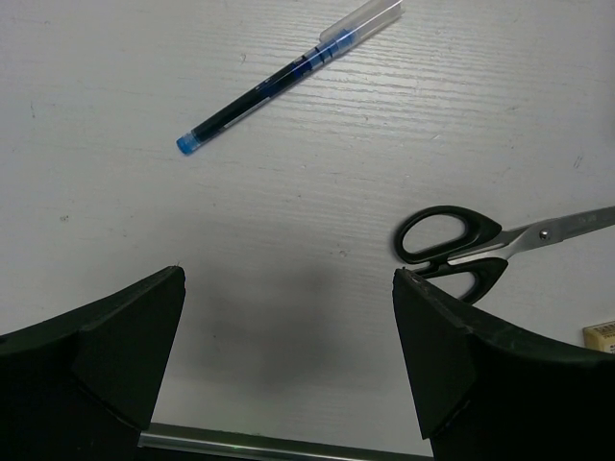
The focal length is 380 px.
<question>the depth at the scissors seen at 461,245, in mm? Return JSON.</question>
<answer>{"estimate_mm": 217}</answer>
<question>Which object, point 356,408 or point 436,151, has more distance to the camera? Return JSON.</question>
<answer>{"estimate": "point 356,408"}</answer>
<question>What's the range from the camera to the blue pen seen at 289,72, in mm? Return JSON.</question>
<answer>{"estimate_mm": 204}</answer>
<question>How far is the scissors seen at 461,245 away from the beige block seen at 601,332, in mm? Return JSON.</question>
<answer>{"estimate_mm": 102}</answer>
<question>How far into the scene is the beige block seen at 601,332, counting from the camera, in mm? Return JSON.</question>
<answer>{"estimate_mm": 223}</answer>
